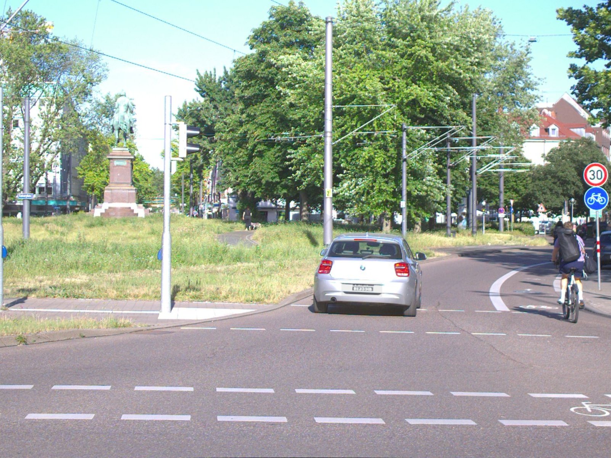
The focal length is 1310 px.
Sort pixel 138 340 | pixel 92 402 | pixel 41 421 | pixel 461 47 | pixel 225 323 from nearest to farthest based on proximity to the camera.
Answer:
1. pixel 41 421
2. pixel 92 402
3. pixel 138 340
4. pixel 225 323
5. pixel 461 47

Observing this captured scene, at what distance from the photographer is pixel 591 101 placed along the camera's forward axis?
146ft

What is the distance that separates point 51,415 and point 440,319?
518 inches

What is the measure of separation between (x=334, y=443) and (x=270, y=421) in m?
1.17

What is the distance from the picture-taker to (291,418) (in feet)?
32.8

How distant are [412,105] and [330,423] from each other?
231 ft

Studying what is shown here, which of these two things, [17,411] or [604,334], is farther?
[604,334]

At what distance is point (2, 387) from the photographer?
11557 mm

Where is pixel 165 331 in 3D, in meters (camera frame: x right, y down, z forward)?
(-1.94, 1.41, 18.02)

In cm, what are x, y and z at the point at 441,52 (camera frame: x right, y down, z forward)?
(798, -1030, 7695)

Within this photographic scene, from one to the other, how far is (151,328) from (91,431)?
9302 millimetres

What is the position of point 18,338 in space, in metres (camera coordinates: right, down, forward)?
(-3.42, 1.30, 15.60)

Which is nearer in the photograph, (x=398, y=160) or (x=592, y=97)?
(x=592, y=97)

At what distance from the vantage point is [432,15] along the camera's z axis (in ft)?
259

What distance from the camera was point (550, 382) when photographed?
13.0 metres

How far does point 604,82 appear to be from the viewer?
4050cm

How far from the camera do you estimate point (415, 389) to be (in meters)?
12.0

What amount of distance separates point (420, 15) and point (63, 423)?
7109 centimetres

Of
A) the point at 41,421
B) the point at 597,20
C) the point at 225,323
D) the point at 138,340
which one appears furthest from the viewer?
the point at 597,20

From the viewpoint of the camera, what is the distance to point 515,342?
17994 millimetres

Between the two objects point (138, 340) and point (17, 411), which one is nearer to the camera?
point (17, 411)

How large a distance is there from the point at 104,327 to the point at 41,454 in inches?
363

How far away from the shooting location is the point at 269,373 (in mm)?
13072
